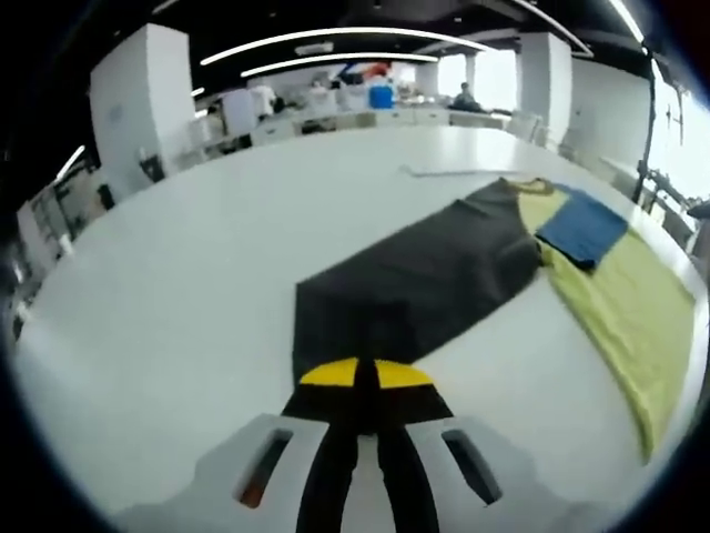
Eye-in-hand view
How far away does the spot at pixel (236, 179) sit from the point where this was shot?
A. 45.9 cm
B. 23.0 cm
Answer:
A.
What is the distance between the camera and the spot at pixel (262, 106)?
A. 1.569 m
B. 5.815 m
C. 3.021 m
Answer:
C.
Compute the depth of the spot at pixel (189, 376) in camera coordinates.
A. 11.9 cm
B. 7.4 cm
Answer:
A.
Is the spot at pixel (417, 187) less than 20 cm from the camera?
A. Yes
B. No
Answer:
B.
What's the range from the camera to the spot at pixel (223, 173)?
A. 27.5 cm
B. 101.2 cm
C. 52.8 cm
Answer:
C.
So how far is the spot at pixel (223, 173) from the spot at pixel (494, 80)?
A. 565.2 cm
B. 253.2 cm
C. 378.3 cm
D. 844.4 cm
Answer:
A.
